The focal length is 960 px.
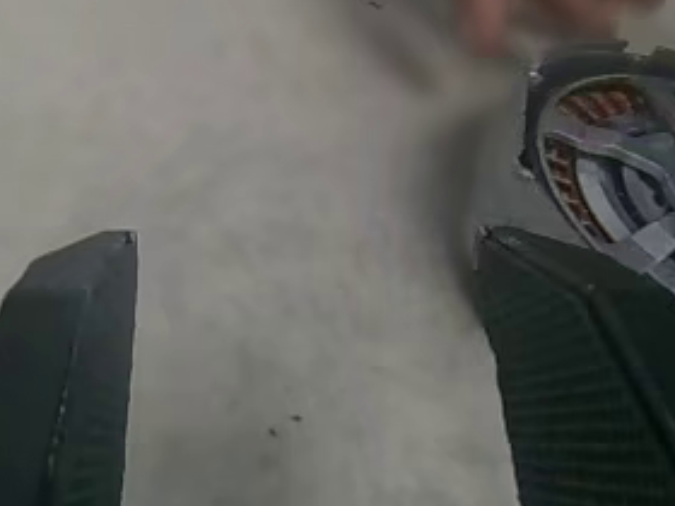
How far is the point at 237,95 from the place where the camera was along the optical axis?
0.19m

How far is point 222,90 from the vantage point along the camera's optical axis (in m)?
0.19

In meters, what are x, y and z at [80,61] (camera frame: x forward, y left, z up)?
(0.183, 0.051, 0.038)

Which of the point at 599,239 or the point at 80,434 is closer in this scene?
the point at 80,434

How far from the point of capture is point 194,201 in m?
0.17

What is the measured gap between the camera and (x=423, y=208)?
18.9 centimetres

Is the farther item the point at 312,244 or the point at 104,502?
the point at 312,244

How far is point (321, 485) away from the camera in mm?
140

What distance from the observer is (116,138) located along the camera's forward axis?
0.17 m

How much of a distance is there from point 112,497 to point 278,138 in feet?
0.36

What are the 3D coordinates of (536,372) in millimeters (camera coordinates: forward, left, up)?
(91, -18, -11)

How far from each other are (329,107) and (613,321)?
12.8 centimetres

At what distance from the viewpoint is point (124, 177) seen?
6.61 inches

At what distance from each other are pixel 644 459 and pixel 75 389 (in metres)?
0.04

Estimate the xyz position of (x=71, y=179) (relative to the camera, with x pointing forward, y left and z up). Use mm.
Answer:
(164, 47, 13)

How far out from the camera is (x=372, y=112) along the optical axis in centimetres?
20.2

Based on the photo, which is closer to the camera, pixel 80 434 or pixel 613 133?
pixel 80 434

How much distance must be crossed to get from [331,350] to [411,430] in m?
0.02

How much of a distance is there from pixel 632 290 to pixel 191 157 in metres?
0.11

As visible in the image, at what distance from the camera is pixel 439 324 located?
0.17m

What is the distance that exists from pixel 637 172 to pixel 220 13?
93 millimetres
